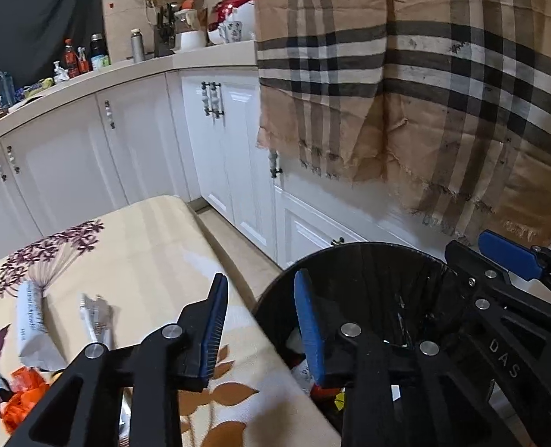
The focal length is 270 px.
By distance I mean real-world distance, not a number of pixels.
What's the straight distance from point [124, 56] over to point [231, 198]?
approximately 108.3 cm
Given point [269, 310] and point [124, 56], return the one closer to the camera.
point [269, 310]
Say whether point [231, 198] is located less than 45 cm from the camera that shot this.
no
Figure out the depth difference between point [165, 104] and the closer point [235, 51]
approximately 39.7 cm
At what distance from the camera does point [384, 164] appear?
approximately 37.1 cm
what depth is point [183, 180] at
approximately 118.0 cm
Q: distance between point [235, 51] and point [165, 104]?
approximately 53.4 cm
